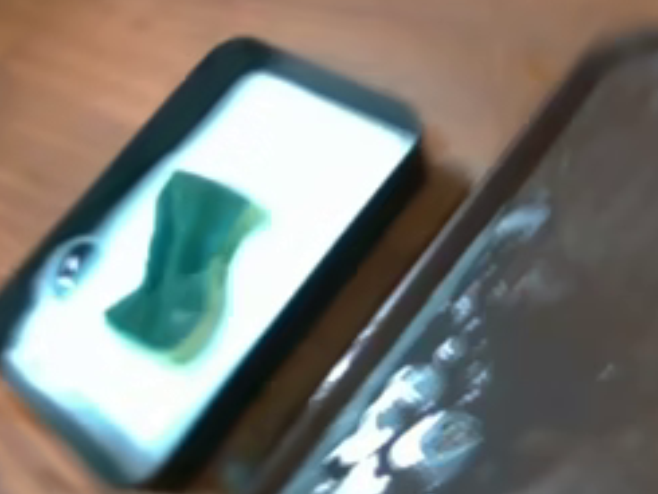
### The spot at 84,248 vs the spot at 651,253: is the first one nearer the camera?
No.

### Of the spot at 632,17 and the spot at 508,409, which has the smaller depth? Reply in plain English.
The spot at 508,409.

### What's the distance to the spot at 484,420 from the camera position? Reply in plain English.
17.2 inches or so.

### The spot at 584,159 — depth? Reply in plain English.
The camera is 19.4 inches from the spot at 584,159.

